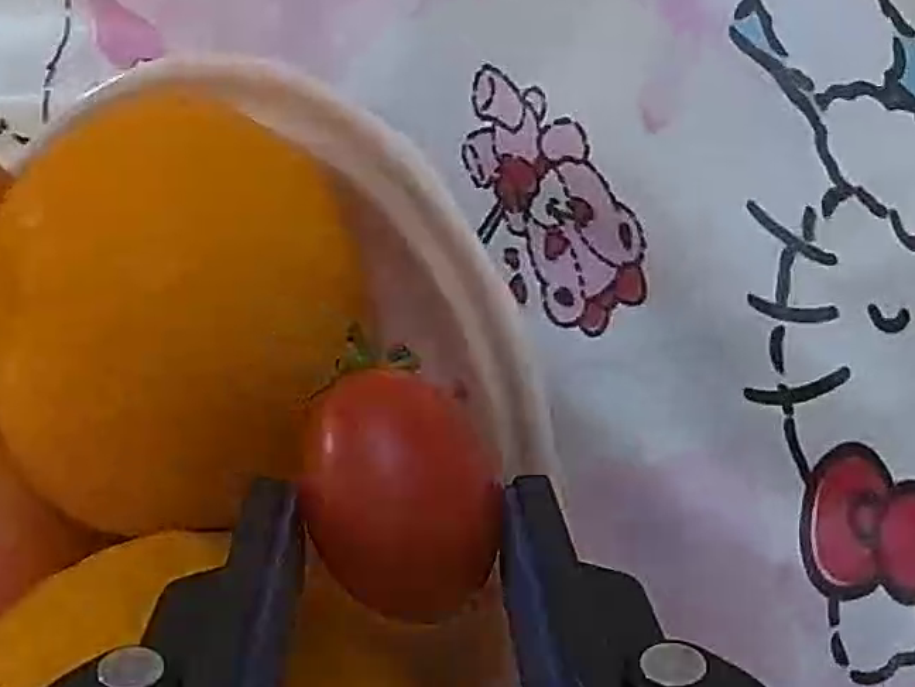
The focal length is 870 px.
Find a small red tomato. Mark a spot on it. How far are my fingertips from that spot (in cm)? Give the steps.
Where the fingertips would meet: pixel (406, 524), depth: about 12.9 cm
Small red tomato: pixel (398, 495), depth: about 11.2 cm
Ahead = object depth - fingertip depth = 11.2 - 12.9 = -1.7 cm
Right of the fingertips: about -0.1 cm
Down from the fingertips: about -0.9 cm
Total distance = sqrt(ahead^2 + right^2 + down^2) = sqrt((-1.7)^2 + (-0.1)^2 + (-0.9)^2) = 1.9 cm
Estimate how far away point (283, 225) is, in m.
0.143
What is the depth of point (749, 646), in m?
0.131
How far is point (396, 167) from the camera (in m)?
0.152
